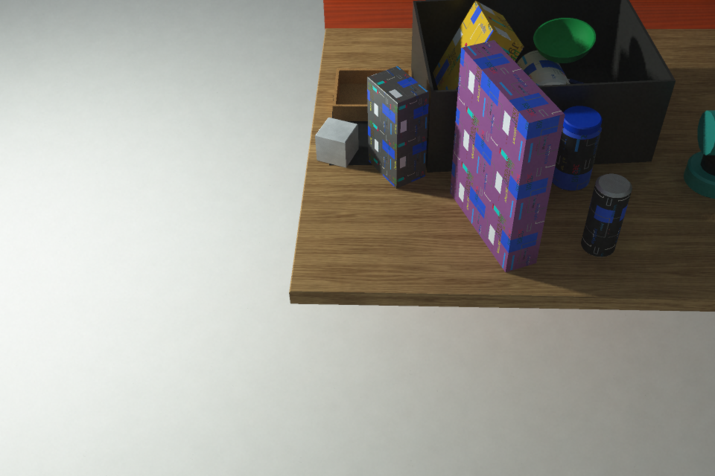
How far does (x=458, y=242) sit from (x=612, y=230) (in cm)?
23.8

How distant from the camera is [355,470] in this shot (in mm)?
1806

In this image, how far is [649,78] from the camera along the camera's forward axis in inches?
55.73

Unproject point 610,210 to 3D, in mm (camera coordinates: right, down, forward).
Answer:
(375, -41, 1201)

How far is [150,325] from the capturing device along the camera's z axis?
6.939 ft

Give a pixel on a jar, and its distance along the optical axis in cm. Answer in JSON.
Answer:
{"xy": [577, 148], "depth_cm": 131.7}

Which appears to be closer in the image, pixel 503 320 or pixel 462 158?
pixel 462 158

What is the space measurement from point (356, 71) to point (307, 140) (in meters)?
1.060

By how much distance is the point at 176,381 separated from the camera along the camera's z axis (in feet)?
6.516

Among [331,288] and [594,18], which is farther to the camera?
[594,18]

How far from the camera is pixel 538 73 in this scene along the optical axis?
55.95 inches

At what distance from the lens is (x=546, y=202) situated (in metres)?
1.178

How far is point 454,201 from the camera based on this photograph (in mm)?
1376

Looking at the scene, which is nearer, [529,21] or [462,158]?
[462,158]

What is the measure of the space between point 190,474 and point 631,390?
104.8 cm

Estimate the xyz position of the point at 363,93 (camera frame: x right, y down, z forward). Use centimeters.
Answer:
(1.1, -28.7, 160.3)

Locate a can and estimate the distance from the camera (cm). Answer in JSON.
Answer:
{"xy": [605, 215], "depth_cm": 121.0}

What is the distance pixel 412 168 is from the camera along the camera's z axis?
1393 millimetres

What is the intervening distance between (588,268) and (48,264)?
159.8 centimetres
